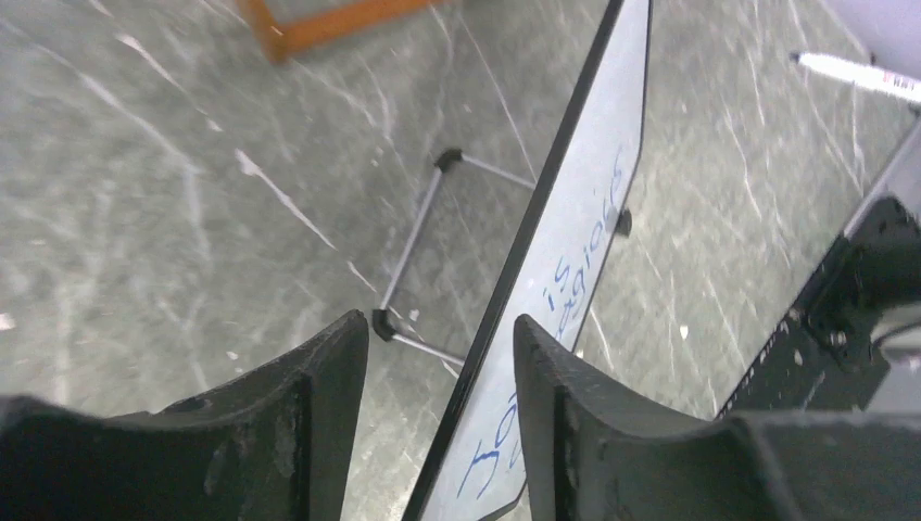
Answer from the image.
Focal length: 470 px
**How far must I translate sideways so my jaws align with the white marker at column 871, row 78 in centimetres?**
21.0 centimetres right

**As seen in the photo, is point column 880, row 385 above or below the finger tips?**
below

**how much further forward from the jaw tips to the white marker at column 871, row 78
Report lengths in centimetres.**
13.8 centimetres

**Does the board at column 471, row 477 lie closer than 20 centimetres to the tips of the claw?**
yes

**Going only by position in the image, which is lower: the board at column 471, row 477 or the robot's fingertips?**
the board at column 471, row 477

